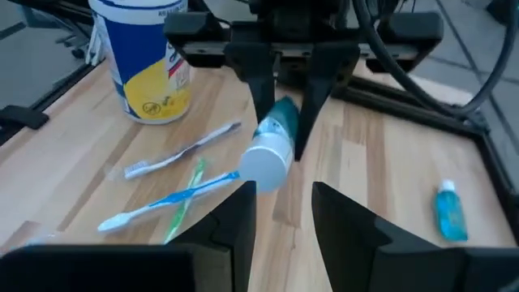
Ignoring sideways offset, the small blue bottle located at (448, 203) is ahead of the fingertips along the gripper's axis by 23.7 cm.
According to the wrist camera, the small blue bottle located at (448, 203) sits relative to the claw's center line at 15.8 cm down.
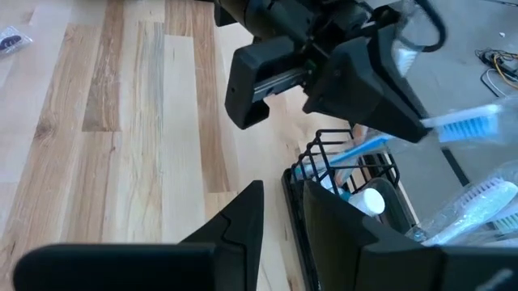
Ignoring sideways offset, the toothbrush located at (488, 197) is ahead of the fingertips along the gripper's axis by 3.1 cm.
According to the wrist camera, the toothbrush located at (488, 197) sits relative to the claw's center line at 2.2 cm down.
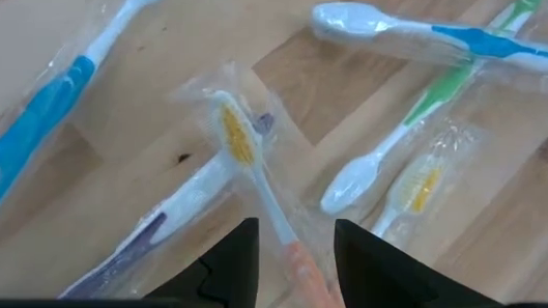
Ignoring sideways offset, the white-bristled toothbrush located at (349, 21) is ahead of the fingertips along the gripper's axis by 6.7 cm.
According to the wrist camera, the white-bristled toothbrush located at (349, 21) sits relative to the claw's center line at 6.7 cm up.
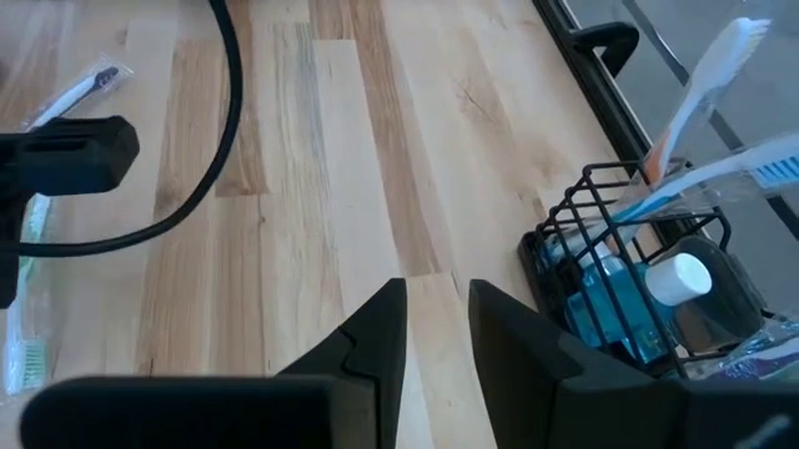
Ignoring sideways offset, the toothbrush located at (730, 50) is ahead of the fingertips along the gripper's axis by 9.9 cm.
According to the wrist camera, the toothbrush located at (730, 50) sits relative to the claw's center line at 6.6 cm up.
